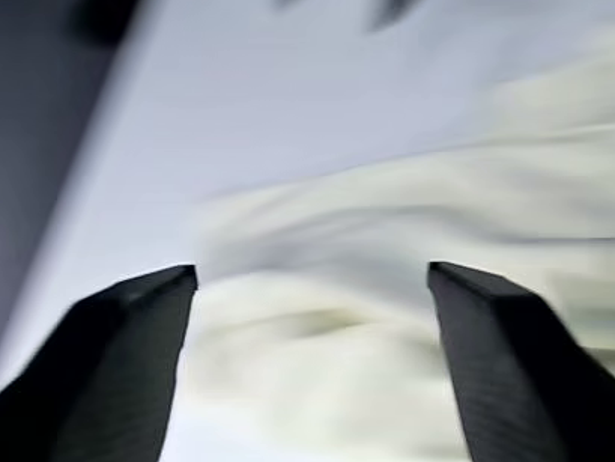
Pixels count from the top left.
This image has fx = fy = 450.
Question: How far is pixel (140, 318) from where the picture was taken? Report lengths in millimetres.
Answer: 75

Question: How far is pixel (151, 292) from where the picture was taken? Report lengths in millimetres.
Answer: 82

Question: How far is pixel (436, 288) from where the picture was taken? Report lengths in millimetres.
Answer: 100

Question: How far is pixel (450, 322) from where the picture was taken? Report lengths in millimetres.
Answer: 90

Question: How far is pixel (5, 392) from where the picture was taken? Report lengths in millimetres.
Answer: 60

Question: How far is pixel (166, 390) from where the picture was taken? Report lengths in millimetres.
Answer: 86

